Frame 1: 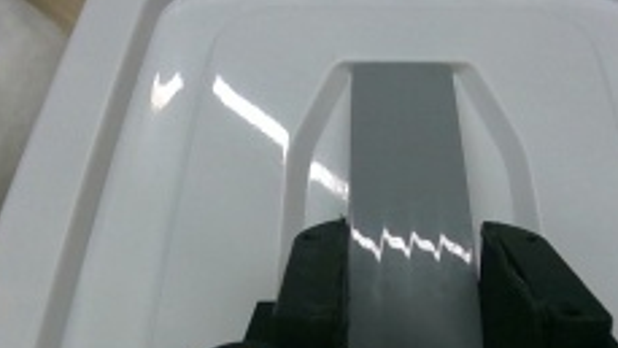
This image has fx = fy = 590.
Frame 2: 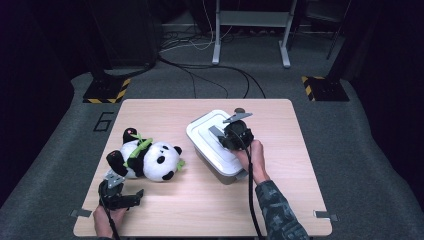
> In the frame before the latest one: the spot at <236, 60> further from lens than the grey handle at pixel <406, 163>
yes
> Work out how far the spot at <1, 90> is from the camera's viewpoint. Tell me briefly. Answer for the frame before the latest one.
Depth: 22.9 cm.
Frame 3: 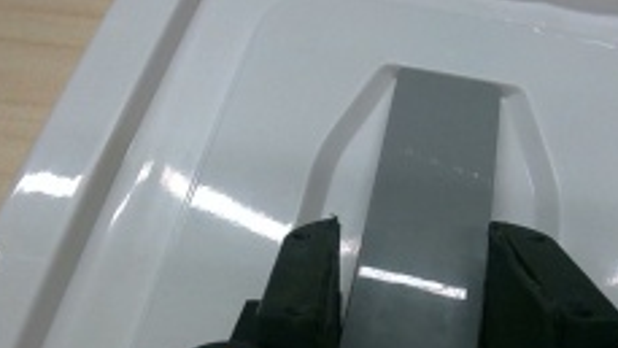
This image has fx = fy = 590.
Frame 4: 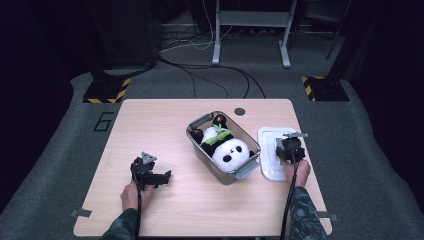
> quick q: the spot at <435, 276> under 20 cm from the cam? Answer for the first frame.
yes
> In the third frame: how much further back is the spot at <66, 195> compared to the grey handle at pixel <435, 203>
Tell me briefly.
The gap is 2.4 cm.
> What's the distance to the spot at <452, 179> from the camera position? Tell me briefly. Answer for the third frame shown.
Around 10.7 cm.
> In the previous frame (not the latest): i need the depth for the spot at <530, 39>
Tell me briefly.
Approximately 14.9 cm.
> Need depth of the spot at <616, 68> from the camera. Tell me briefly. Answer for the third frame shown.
Its depth is about 14.4 cm.
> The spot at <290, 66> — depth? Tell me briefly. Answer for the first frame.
Approximately 20.4 cm.
